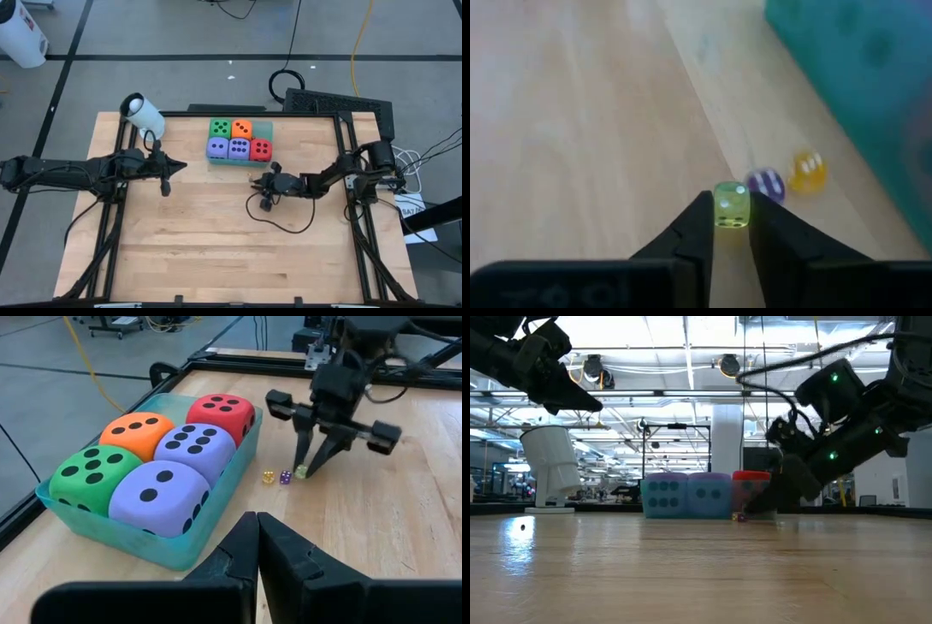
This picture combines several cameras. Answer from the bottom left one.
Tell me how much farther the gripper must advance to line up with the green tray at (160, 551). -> Approx. 124mm
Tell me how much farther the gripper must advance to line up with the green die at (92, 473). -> Approx. 167mm
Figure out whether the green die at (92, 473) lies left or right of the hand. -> Left
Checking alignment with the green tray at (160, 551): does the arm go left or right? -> Left
